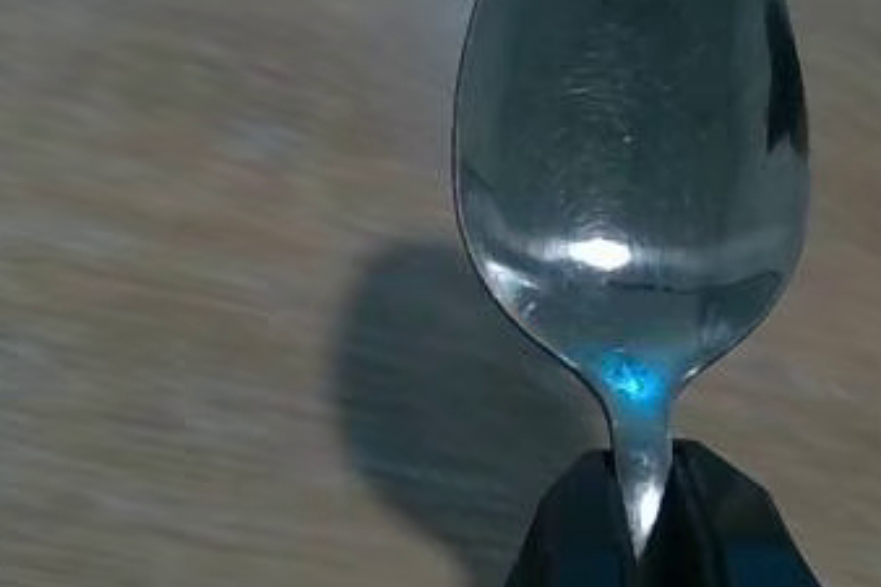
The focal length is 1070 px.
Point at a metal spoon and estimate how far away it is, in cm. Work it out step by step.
Location: (634, 100)
Opposite edges: (454, 150), (806, 150)
Span in pixels = 806 - 454 = 352 px
Actual span ≈ 4.0 cm
Depth = focal length × actual span / span in pixels = 1070 × 4.0 / 352 = 12.2 cm
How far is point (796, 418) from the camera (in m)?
0.162
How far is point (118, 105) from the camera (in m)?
0.173
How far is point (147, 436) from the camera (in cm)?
13.8
